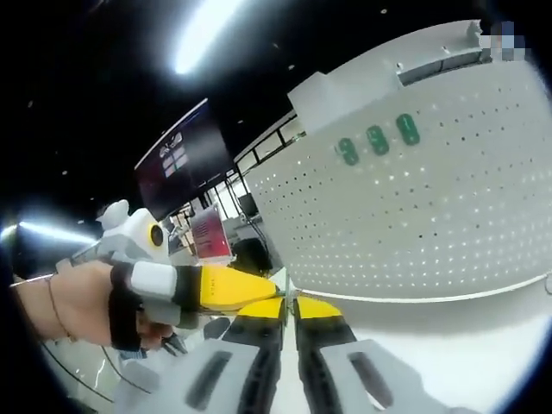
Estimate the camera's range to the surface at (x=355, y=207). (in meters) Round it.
about 0.30 m
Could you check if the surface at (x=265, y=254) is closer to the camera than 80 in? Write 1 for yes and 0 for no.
0
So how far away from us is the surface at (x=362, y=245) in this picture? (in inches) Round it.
about 12 in
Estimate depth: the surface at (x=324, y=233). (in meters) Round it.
about 0.37 m
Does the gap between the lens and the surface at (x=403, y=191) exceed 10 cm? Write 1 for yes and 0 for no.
1
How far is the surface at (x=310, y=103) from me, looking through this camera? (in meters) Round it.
about 2.58 m
